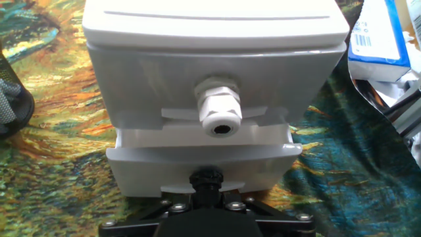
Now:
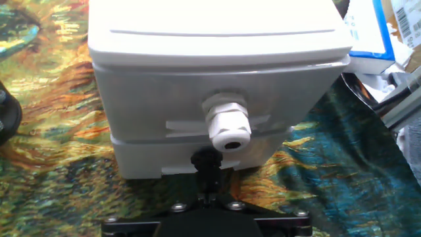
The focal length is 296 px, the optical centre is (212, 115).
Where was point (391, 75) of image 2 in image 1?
[407, 83]
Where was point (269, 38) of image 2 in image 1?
[261, 23]
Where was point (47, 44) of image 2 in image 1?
[64, 45]
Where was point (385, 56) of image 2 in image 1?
[399, 63]
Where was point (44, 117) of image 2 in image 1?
[55, 112]
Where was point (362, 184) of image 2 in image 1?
[372, 192]
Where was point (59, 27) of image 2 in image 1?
[77, 30]
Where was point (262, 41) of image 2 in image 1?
[254, 25]
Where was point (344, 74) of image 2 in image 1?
[357, 80]
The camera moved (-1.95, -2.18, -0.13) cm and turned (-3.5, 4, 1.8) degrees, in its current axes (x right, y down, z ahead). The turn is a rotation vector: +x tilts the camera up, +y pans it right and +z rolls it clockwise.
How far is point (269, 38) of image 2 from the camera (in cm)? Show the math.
Match in image 1: (261, 23)
Lens distortion: small
With the camera's turn undone = (261, 23) rotated by (3.5, -4, -1.8) degrees = (238, 2)
Parallax in y = 2 - 38 = -36 px
Pixels from centre = 2 - 115 = -113 px
Depth = (focal length × move down - pixels from centre × move ahead) / parallax = (296 × (-2.18) - (-113) × (-0.13)) / (-36) = (-645.28 - 14.69) / (-36) = -659.97 / (-36) = 18.3 cm
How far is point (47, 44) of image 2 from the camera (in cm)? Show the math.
Match in image 1: (64, 45)
Lens distortion: small
With the camera's turn undone = (64, 45) rotated by (3.5, -4, -1.8) degrees = (32, 28)
Parallax in y = 28 - 44 = -16 px
Pixels from centre = 28 - 115 = -87 px
Depth = (focal length × move down - pixels from centre × move ahead) / parallax = (296 × (-2.18) - (-87) × (-0.13)) / (-16) = (-645.28 - 11.31) / (-16) = -656.59 / (-16) = 41.0 cm
